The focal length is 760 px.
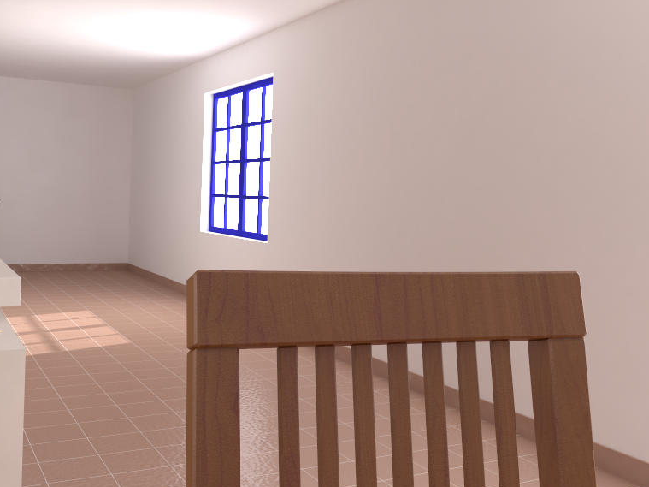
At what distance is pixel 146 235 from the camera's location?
9721mm

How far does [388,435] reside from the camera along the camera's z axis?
363 centimetres

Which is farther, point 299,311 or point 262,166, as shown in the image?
point 262,166

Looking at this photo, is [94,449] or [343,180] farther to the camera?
[343,180]

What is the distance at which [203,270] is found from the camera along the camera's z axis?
55 centimetres

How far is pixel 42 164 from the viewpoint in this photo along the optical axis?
391 inches

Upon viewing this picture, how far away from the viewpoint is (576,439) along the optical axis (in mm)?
631

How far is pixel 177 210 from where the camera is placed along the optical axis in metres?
8.59

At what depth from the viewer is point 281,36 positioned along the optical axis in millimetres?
6159

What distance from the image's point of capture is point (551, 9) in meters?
3.52

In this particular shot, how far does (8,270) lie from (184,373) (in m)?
2.00

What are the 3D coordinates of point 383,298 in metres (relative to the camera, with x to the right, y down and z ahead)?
(0.05, 0.04, 0.60)

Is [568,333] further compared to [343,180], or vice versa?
[343,180]

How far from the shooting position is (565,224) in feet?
11.3

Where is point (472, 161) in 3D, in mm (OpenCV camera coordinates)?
(791, -439, 4029)

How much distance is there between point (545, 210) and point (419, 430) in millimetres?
1220

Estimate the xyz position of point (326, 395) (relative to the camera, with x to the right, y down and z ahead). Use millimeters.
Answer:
(1, 116, 587)

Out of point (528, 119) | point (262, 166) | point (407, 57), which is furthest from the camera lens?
point (262, 166)

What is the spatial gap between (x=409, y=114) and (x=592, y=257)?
1.63m

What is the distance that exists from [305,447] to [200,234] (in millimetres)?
4736

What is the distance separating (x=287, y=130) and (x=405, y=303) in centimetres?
554

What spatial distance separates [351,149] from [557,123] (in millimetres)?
1901

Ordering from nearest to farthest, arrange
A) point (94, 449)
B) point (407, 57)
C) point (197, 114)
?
point (94, 449)
point (407, 57)
point (197, 114)
